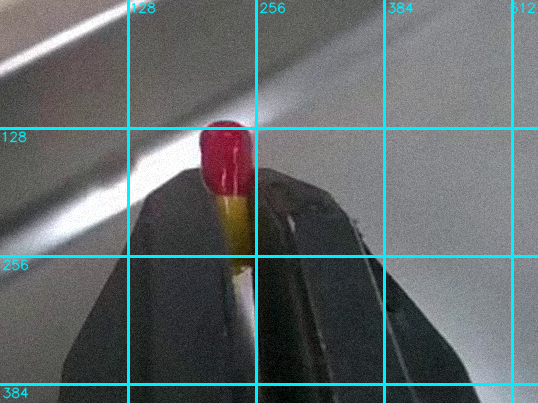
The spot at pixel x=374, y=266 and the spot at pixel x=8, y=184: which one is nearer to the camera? the spot at pixel x=374, y=266
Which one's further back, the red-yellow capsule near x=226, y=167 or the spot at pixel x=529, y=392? the spot at pixel x=529, y=392
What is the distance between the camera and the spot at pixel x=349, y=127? about 0.14m
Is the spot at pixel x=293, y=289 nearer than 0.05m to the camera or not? no
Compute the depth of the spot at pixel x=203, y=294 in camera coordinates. about 0.07m
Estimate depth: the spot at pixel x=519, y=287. about 0.13m
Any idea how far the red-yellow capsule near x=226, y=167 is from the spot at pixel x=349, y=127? about 0.05m
